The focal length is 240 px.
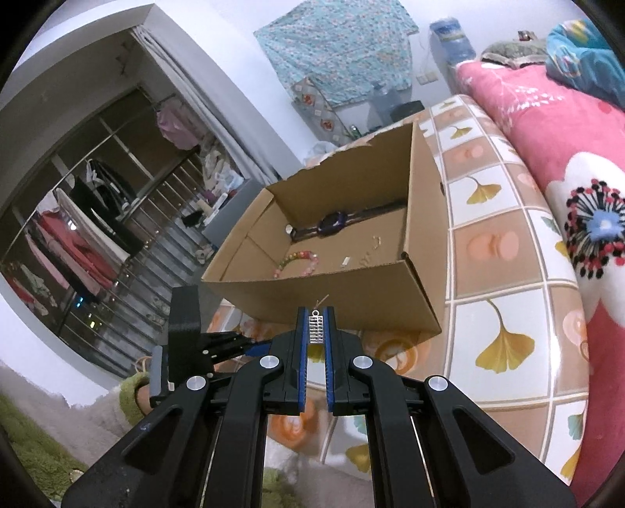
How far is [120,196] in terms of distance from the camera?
1.437m

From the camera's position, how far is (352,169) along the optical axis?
341 millimetres

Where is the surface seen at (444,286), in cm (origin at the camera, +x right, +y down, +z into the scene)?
(12.3, 2.9, 21.3)

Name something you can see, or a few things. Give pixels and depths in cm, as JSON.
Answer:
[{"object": "silver charm", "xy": [315, 330], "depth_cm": 11.6}]

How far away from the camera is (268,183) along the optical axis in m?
2.018

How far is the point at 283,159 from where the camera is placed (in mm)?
1942

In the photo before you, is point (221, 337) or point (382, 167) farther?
point (382, 167)

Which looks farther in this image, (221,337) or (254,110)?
(254,110)

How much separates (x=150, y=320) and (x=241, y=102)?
7.182ft

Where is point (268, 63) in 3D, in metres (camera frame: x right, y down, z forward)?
(-0.494, -1.857, 1.712)

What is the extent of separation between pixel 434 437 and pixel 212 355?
10.20 inches

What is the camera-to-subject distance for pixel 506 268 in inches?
7.03

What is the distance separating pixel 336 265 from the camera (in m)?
0.344

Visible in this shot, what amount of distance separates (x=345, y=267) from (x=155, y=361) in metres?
0.271

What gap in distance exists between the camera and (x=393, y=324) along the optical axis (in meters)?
0.211

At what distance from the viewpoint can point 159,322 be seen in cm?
199.9

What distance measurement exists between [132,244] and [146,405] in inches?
76.63

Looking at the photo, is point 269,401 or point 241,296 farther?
point 241,296
